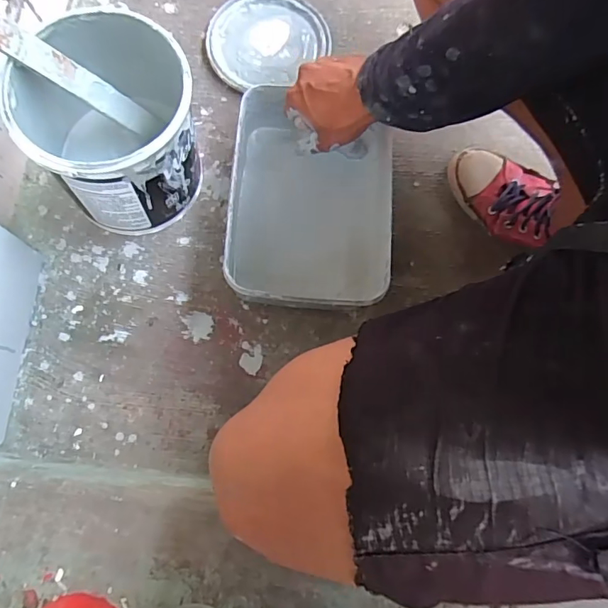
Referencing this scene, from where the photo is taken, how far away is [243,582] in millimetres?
439

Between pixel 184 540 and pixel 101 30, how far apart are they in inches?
20.48

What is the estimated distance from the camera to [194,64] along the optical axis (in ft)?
2.195

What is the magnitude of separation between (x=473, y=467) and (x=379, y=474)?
0.057m

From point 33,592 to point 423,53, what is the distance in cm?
57.7

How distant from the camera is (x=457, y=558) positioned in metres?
0.305

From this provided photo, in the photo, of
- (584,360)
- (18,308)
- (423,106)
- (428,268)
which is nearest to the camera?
(584,360)

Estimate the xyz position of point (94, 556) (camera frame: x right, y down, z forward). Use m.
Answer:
(-0.196, 0.235, 0.439)

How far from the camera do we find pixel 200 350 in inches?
23.18

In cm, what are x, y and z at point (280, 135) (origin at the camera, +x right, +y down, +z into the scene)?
(-3.3, -23.1, 64.6)

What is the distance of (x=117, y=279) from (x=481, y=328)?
44.8cm

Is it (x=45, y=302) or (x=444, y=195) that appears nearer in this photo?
(x=45, y=302)

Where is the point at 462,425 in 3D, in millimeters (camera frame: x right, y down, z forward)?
(98, 75, 304)

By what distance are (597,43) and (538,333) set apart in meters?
0.192

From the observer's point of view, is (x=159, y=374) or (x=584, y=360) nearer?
(x=584, y=360)

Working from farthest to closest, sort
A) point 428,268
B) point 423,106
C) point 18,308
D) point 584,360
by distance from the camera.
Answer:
point 428,268
point 18,308
point 423,106
point 584,360

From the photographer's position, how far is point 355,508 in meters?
0.316

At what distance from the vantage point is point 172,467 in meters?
0.561

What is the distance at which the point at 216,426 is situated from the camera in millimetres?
575

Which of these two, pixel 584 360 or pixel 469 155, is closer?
pixel 584 360

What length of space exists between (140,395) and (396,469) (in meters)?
0.368

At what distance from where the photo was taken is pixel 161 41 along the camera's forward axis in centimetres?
48.6

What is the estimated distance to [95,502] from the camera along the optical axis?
0.449m
